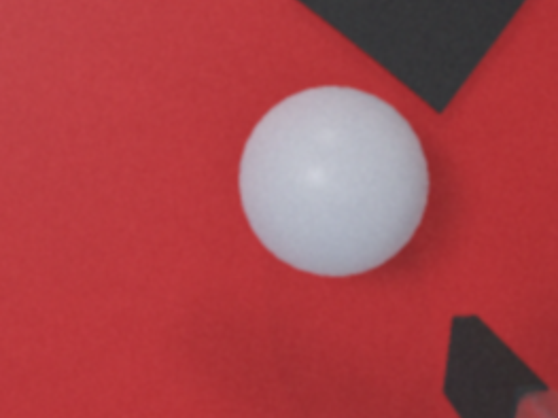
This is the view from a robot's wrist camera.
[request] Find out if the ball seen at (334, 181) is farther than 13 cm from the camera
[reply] yes
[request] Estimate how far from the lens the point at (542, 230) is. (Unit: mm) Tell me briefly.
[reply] From the lens, the point at (542, 230) is about 271 mm away.
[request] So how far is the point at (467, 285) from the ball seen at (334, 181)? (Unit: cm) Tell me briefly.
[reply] The point at (467, 285) and the ball seen at (334, 181) are 9.7 cm apart.
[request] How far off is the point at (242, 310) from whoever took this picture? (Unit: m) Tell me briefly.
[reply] The estimated depth of the point at (242, 310) from the camera is 0.264 m.
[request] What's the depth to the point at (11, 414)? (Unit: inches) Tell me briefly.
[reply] The camera sees the point at (11, 414) at a depth of 10.4 in.
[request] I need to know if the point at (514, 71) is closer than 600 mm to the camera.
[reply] yes
